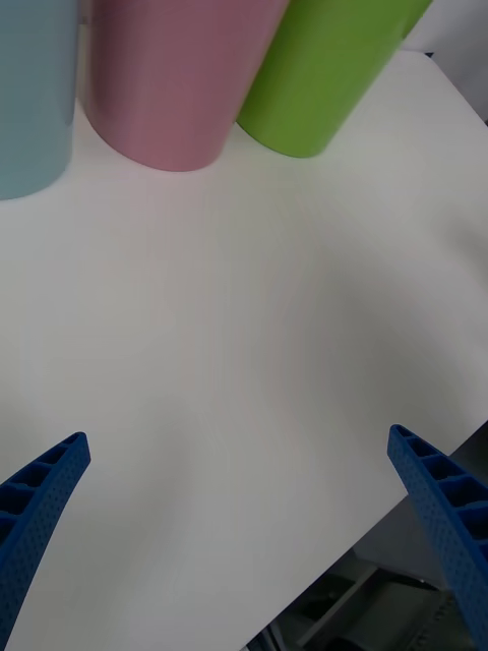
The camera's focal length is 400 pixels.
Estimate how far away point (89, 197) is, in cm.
36.2
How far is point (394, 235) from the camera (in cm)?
50.7
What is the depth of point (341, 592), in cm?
59.9
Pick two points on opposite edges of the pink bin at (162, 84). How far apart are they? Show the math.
True span ≈ 15.0 cm
Edges: (87, 85), (249, 85)
Span in pixels = 249 - 87 = 162 px
